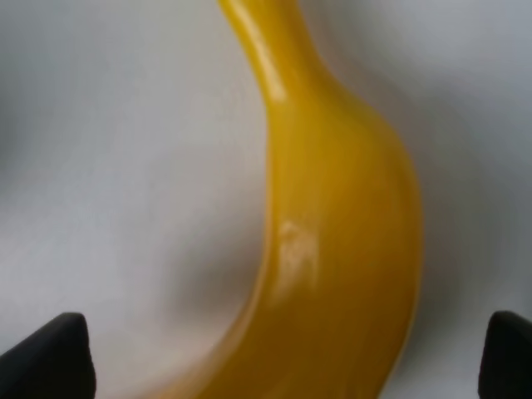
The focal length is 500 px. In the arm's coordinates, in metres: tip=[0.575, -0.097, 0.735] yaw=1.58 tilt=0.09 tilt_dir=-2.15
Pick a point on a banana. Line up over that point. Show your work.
Banana: at (350, 249)
Where the gripper would land: (283, 331)
Error right in the image ≈ 0.014 m
Error up in the image ≈ 0.021 m
Image right, in the arm's axes = (cos(yaw), sin(yaw)) = (cos(1.58), sin(1.58)) = (-0.009, 1.000)
Image up, in the arm's axes = (-sin(yaw), cos(yaw)) = (-1.000, -0.009)
Move = error right × image right + error up × image up = 0.014 × (-0.009, 1.000) + 0.021 × (-1.000, -0.009) = (-0.021, 0.014) m
Goal = tip + move = (0.575, -0.097) + (-0.021, 0.014) = (0.554, -0.083) m
Length of the move = √((-0.021)² + 0.014²) = 0.025 m
Lined up before the move (within 0.02 m)? 0.025 ≥ 0.02, so no
